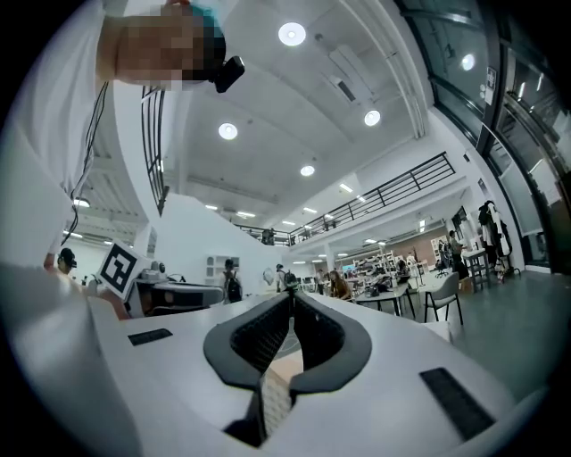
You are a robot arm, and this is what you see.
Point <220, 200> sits 23.5 ft from the camera.
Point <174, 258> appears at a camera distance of 8.3 ft.
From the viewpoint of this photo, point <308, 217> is 30.2 ft away.
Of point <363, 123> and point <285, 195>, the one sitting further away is point <285, 195>.
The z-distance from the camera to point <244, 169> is 18.0 ft.
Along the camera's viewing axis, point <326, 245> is 17.4 ft out.
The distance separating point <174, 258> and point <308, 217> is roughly 25.7 ft.
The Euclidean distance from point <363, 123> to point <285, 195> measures 17.2 ft.
